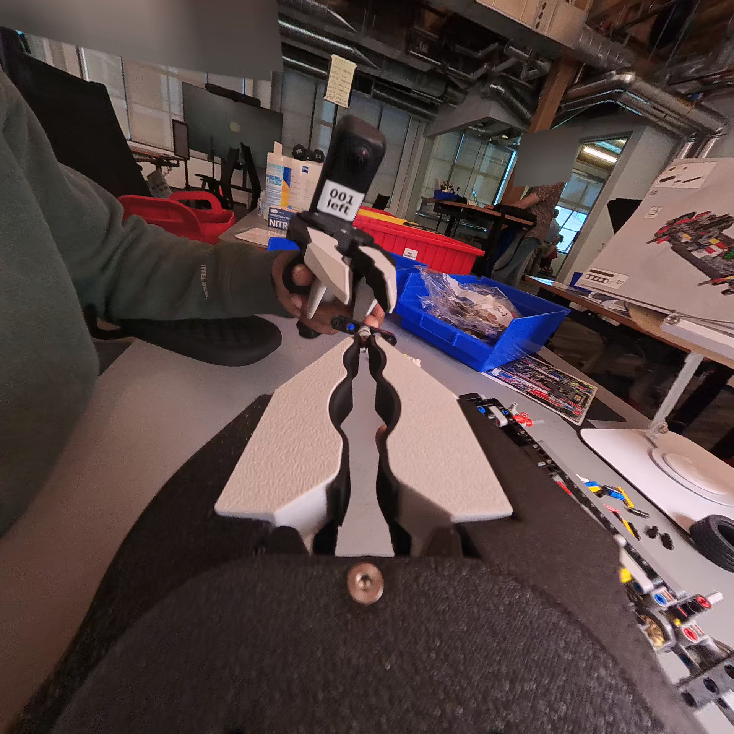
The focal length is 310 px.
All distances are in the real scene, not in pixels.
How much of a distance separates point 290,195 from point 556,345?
3.04 metres

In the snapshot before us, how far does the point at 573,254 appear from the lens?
465.1cm

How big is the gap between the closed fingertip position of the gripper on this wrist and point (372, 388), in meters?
0.24

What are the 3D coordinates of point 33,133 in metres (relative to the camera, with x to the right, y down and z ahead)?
(-0.258, -0.181, 0.238)

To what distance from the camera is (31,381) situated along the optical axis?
20.0 cm

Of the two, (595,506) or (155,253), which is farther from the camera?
(155,253)

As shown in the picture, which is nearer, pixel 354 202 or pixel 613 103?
pixel 354 202

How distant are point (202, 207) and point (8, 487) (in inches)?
51.09

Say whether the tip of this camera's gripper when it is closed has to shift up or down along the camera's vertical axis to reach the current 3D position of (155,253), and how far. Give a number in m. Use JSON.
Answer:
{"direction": "up", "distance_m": 0.110}

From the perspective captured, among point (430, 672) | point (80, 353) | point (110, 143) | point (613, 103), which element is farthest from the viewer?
point (613, 103)

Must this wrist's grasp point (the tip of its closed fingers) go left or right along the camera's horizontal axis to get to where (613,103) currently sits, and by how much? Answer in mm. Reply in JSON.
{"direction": "right", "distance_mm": 3304}

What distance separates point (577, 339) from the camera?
11.443 ft

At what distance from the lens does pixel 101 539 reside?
0.18 metres

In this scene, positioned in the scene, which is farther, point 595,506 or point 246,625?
point 595,506

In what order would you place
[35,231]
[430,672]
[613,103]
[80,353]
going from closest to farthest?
1. [430,672]
2. [35,231]
3. [80,353]
4. [613,103]

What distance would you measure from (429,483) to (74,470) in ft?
0.86

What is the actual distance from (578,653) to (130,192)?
1.36m

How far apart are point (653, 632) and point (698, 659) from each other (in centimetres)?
2.1

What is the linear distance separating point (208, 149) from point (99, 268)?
5630 millimetres

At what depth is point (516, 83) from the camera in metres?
4.41

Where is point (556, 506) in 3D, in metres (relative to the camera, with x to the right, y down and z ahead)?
(0.040, 0.030, 0.065)

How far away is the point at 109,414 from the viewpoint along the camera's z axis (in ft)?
0.85

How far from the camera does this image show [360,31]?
4.04 m

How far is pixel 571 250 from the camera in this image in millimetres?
4710

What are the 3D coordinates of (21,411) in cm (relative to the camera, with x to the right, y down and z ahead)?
(-21.6, 2.8, 19.2)

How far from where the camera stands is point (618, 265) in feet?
1.44

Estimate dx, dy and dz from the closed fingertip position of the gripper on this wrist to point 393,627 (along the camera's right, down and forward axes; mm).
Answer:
(4, 52, -108)
